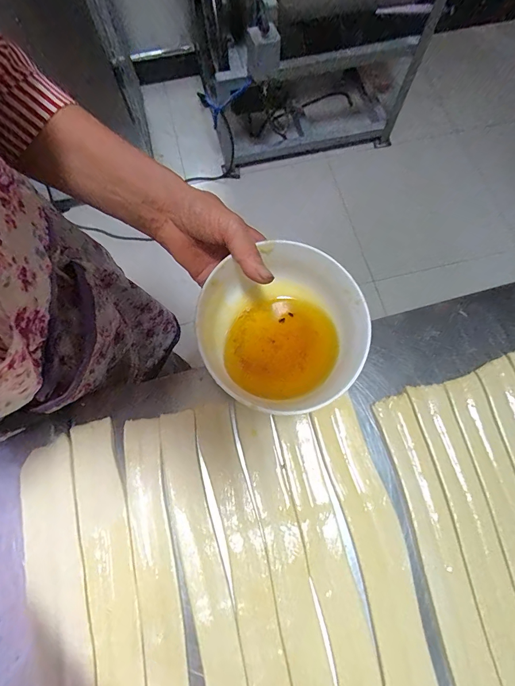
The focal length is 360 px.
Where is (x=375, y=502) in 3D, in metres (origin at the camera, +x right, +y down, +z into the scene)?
(0.132, 0.179, 0.408)

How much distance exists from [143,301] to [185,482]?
296 mm

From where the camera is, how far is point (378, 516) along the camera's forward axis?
40.2 centimetres

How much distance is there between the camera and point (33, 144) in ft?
0.978

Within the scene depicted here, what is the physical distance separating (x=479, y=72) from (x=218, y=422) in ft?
1.238

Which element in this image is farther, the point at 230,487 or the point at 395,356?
the point at 395,356

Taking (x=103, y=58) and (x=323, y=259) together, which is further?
(x=103, y=58)

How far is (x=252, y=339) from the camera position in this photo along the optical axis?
35.9cm

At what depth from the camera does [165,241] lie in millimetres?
330

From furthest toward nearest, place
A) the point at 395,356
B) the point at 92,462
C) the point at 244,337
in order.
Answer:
the point at 395,356 → the point at 92,462 → the point at 244,337

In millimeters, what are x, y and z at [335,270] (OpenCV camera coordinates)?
(70, -65, 326)

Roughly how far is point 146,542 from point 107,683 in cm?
12.9

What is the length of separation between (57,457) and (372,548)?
1.202 feet

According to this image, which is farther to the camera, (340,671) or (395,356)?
(395,356)

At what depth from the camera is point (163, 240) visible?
0.330m

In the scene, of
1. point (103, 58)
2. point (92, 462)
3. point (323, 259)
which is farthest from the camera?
point (103, 58)

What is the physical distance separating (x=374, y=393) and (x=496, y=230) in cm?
25.8

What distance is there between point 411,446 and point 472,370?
0.128m

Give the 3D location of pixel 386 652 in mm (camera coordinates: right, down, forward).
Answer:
(131, 314, 369)

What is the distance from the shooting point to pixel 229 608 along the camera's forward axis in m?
0.377

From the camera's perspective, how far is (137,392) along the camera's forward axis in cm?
45.3

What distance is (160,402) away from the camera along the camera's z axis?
44.3 centimetres

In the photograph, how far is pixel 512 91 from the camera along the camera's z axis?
0.669 ft
